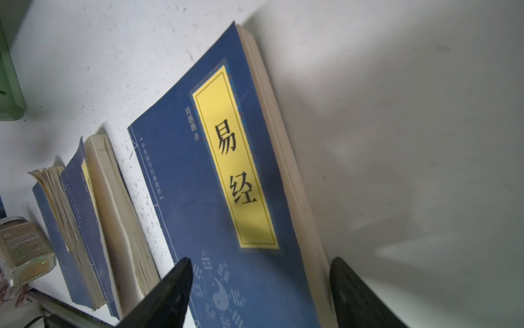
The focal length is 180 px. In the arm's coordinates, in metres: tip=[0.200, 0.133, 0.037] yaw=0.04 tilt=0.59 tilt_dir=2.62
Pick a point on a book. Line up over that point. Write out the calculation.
Book: at (137, 278)
Going straight down, the gripper lands at: (264, 258)
Gap right in the image ≈ -0.126 m
Gap up in the image ≈ -0.059 m
Image right, in the arm's axes = (cos(yaw), sin(yaw)) = (cos(0.04), sin(0.04)) = (0.999, 0.040)
Image up, in the arm's axes = (-sin(yaw), cos(yaw)) = (-0.040, 0.999)
Move = gap right × image right + gap up × image up = -0.126 × (0.999, 0.040) + (-0.059) × (-0.040, 0.999) = (-0.124, -0.064) m
Goal = tip + move = (0.200, 0.133) + (-0.124, -0.064) = (0.076, 0.069) m
Distance to move = √((-0.124)² + (-0.064)²) = 0.140 m
Lined up before the move (within 0.02 m)? 0.140 ≥ 0.02, so no
